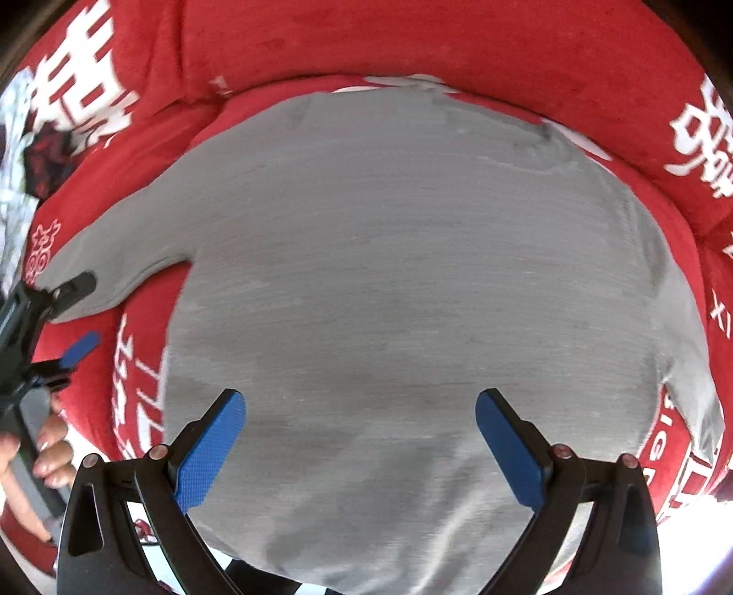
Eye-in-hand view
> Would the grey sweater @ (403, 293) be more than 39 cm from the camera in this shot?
Nope.
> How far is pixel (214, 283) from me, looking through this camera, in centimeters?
17.5 cm, roughly.
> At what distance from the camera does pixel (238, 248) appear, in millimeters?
Its depth is about 185 mm.
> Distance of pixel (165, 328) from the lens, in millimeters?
186 mm or so.
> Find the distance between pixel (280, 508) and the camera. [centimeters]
Depth: 15.7 cm.
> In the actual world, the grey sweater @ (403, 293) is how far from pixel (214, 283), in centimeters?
It comes to 12.8 cm.
